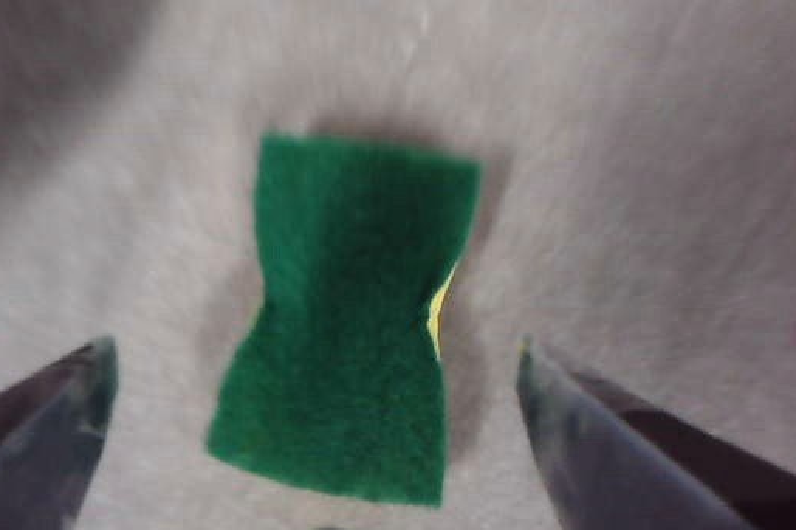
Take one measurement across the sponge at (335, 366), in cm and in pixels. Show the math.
Physical span ≈ 9.9 cm
Endpoints: (321, 491), (363, 141)
Apparent span = √((363 - 321)² + (491 - 141)²) = 353 px
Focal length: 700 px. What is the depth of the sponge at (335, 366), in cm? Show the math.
Depth = focal length · physical span / apparent span = 700 · 9.9 / 353 = 19.6 cm
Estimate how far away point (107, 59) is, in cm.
25.9
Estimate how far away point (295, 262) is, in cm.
20.5
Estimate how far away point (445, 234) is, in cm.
20.9
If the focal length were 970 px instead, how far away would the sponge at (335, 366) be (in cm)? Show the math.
Depth = focal length · physical span / apparent span = 970 · 9.9 / 353 = 27.2 cm
